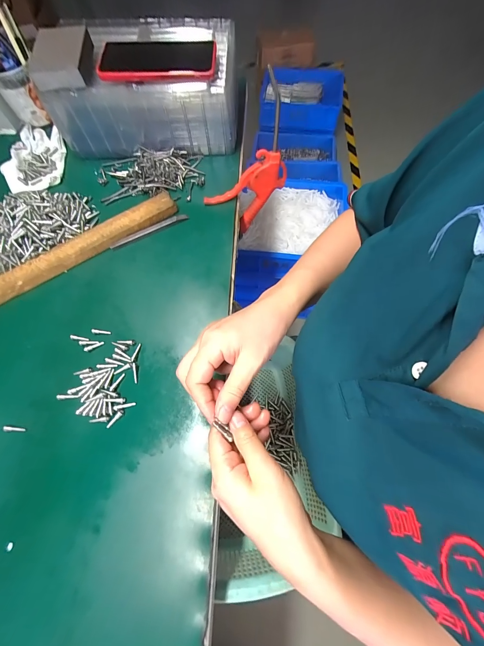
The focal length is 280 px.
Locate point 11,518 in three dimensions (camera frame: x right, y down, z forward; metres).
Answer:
(-0.240, 0.204, 0.293)

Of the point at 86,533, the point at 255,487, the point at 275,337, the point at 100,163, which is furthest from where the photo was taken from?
the point at 100,163

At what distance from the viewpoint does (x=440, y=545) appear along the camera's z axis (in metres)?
0.15

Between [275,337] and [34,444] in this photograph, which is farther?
[34,444]

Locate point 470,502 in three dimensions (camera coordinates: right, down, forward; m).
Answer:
(0.116, 0.091, 0.143)

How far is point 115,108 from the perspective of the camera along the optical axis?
1.300ft

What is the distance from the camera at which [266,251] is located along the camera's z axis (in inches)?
31.32

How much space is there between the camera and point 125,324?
36.7cm

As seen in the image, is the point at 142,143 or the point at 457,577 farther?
the point at 142,143

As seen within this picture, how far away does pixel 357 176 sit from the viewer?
1446 mm

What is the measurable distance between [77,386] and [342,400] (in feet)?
1.00

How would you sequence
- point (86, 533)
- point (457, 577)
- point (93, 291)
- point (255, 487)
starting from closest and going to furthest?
point (457, 577) → point (255, 487) → point (86, 533) → point (93, 291)

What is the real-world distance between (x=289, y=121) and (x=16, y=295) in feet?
4.50

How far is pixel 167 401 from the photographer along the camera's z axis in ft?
1.09

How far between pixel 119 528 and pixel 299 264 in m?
0.33

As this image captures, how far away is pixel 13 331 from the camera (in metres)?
0.37

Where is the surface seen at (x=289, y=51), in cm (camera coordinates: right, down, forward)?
(21.5, -121.7, 126.0)

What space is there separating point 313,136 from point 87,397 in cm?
151.6

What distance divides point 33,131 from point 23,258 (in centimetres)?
26.2

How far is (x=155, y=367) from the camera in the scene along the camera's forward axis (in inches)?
13.74

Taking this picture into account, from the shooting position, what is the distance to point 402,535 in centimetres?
16.5

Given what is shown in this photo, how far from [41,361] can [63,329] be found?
0.151ft

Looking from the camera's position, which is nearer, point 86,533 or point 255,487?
point 255,487
